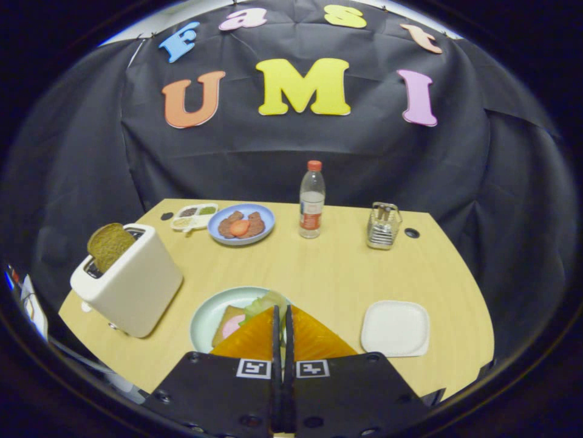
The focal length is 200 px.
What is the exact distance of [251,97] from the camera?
2.052 feet

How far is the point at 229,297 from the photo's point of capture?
0.333m

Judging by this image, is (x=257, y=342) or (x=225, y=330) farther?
(x=225, y=330)

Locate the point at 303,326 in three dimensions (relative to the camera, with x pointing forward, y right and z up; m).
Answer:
(0.105, 0.008, -0.077)

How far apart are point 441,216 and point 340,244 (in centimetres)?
68.8

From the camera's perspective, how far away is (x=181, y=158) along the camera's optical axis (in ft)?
2.481

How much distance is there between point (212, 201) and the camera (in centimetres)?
74.6

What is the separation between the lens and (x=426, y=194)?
74.5 centimetres

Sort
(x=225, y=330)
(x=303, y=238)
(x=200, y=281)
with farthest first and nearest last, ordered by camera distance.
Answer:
(x=303, y=238), (x=200, y=281), (x=225, y=330)

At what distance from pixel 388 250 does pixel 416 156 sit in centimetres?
52.2

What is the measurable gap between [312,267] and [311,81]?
74.5cm

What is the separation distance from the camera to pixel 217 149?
0.745 meters

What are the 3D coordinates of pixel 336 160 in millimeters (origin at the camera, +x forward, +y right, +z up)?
(734, 178, 268)

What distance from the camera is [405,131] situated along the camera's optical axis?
0.615 metres

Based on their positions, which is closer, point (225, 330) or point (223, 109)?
point (225, 330)

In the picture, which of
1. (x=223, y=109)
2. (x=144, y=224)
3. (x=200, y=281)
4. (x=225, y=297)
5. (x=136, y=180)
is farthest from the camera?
(x=136, y=180)

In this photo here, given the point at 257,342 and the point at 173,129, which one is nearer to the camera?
the point at 257,342

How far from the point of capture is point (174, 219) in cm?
60.1

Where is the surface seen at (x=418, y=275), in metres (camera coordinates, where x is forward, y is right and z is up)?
(0.386, 0.314, -0.157)

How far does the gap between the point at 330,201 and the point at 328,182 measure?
0.100 m

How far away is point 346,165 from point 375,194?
0.200 metres

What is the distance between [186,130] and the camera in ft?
2.271

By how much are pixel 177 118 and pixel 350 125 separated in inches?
29.65
